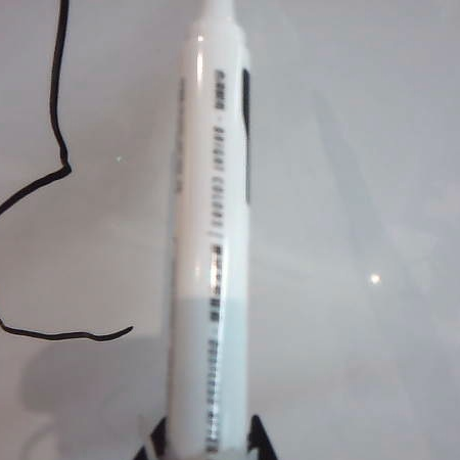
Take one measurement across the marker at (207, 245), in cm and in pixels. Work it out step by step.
Actual size ~ 1.4 cm
Opposite edges: (174, 245), (247, 245)
Size in the image = 247 - 174 = 73 px
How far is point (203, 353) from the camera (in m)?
0.08
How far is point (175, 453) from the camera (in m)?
0.08
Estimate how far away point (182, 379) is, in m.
0.08
